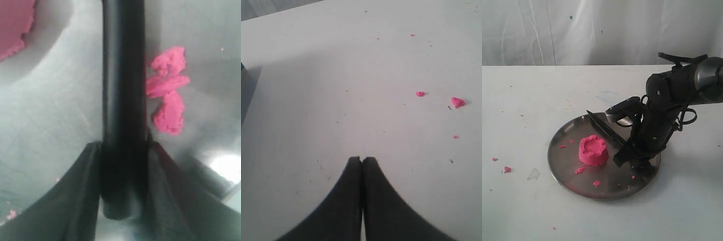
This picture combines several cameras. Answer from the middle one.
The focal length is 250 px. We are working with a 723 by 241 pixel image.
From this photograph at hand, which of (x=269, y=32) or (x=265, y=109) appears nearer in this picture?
(x=265, y=109)

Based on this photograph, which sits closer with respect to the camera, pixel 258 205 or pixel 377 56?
pixel 258 205

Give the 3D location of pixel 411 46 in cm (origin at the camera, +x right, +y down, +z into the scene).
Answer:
(8.4, -12.4, 41.1)

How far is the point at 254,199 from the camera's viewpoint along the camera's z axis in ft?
0.919

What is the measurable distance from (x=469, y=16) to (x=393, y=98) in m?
0.238

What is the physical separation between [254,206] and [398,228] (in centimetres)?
25.2

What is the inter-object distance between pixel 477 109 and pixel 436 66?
0.097 m

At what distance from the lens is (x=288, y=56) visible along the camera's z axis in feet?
1.574

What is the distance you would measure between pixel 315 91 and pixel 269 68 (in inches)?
5.41

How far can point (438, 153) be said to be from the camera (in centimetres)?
26.6

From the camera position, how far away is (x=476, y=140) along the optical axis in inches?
10.49

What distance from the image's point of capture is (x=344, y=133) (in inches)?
12.31

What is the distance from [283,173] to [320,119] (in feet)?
0.278

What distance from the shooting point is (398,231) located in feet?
0.208

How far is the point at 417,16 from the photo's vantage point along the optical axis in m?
0.481

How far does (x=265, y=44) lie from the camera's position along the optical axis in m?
0.538

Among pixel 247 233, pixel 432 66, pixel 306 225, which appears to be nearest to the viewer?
pixel 306 225

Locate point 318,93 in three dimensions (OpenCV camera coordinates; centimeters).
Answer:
(-6.7, -4.2, 37.9)

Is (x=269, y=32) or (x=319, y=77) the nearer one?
(x=319, y=77)

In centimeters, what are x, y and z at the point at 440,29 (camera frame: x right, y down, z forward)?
(13.7, -15.9, 43.0)

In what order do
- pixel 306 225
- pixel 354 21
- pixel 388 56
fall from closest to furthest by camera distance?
pixel 306 225 < pixel 388 56 < pixel 354 21

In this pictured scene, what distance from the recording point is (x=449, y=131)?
0.281 metres

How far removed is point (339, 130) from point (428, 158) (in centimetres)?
11.7
